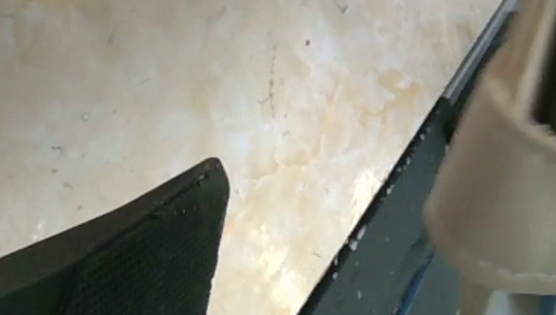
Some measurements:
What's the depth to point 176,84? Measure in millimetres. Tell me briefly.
Point 176,84 appears at a camera distance of 265 millimetres.

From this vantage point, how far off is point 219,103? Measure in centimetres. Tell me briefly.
The depth of point 219,103 is 28.2 centimetres.

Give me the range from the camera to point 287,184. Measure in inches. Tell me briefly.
The z-distance from the camera to point 287,184 is 12.4 inches.

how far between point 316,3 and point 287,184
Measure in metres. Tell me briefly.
The real-world distance between point 316,3 and point 287,184 is approximately 0.094 metres.

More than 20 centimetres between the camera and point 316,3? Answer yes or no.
yes

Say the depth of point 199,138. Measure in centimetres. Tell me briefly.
Along the camera's viewing axis, point 199,138 is 27.4 centimetres out.

